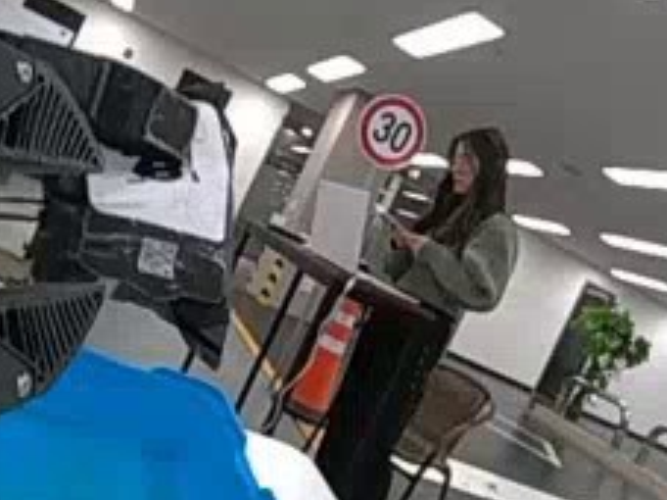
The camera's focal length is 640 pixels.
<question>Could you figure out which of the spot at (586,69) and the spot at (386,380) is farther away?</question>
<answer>The spot at (586,69).</answer>
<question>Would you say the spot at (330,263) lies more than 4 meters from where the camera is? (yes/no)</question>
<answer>No.</answer>
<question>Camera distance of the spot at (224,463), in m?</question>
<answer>0.56 meters.</answer>
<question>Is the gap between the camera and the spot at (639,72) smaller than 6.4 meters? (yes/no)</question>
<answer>Yes.</answer>
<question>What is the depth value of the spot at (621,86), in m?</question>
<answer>4.10 meters.</answer>
